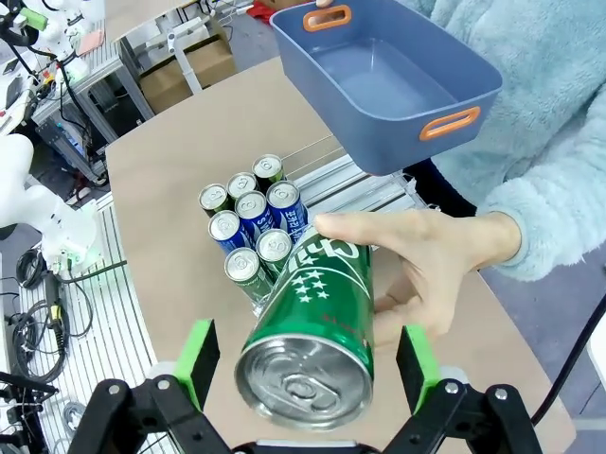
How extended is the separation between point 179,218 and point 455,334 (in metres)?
0.597

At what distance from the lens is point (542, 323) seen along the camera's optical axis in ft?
4.236

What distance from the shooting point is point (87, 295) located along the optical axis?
0.808 meters

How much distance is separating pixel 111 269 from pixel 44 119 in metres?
1.276

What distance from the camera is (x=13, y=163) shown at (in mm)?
581

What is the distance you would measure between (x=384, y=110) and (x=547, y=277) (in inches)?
60.00

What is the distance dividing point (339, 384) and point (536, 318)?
1663 mm

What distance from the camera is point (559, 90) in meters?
0.327

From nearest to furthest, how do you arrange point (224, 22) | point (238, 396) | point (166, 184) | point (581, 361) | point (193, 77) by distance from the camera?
point (238, 396)
point (166, 184)
point (581, 361)
point (193, 77)
point (224, 22)

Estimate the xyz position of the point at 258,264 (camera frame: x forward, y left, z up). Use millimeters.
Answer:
(481, 61, -41)

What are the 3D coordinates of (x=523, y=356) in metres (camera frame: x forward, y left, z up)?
(0.479, -0.386, -0.211)

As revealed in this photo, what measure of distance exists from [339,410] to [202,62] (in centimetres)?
214.5

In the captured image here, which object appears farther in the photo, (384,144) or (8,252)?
(8,252)

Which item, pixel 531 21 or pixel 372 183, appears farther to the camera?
pixel 372 183

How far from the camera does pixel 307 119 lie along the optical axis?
0.781 metres

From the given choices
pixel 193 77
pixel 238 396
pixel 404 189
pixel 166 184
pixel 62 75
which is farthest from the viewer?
pixel 193 77

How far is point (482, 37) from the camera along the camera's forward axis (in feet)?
1.291

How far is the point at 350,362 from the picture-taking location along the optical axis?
0.333ft

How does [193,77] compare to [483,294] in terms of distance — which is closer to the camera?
[483,294]

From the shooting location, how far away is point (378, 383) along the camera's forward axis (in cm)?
50.7

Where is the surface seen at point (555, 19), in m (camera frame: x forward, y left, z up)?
(0.281, -0.326, 0.278)

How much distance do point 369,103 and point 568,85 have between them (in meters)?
0.279

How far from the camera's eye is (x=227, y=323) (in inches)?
23.23
